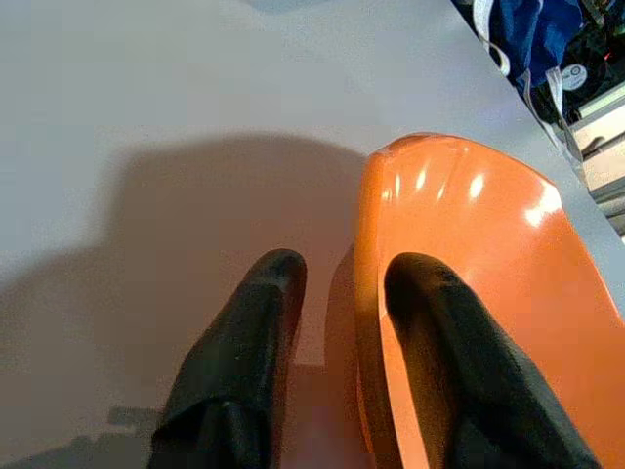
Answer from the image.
**Tell me the distance between the camera and the spot at pixel 517,80. Roughly is fine. Reply in plain English.**
I'd estimate 599 mm.

**Tell me the distance between the camera and the spot at pixel 132,188. Roughly is fine. Reply in plain English.**
I'd estimate 112 mm.

**Tell me the distance between the camera and the spot at pixel 59,98. Roughly is fine. Reply in plain English.**
I'd estimate 110 mm.

**Tell me the distance between the camera and the spot at pixel 358,136. Roughly is fine. Reply in plain English.**
I'd estimate 194 mm.

